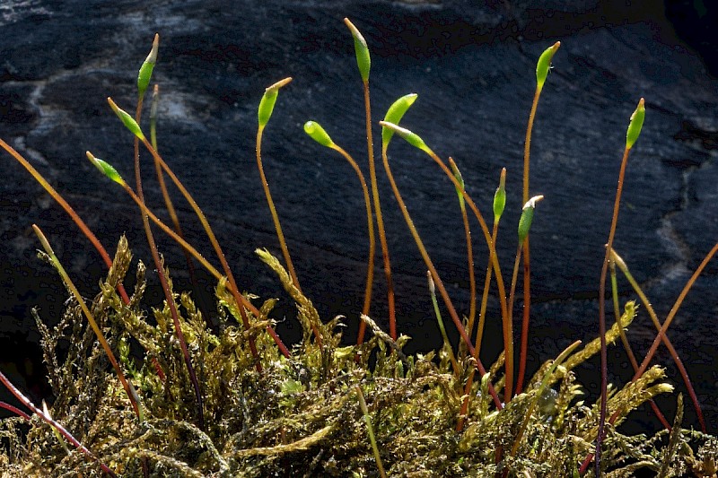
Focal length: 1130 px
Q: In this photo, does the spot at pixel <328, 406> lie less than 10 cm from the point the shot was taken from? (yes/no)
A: Yes.
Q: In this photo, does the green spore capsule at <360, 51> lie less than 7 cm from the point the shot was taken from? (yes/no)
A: Yes.
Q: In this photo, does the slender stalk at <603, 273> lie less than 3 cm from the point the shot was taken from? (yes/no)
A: No.
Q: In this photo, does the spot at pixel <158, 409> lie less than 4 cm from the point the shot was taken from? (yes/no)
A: No.
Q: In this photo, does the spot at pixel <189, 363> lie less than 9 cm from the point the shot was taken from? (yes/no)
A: Yes.
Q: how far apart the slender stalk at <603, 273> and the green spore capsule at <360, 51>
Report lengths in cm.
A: It comes to 1.5 cm.
